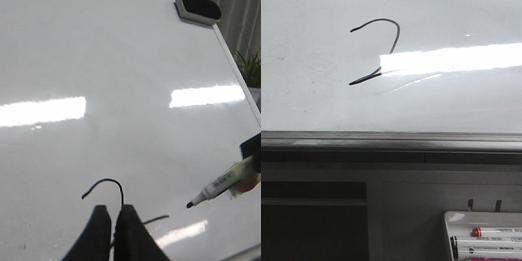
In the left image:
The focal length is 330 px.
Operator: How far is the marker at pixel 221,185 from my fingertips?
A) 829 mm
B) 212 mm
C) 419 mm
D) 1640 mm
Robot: B
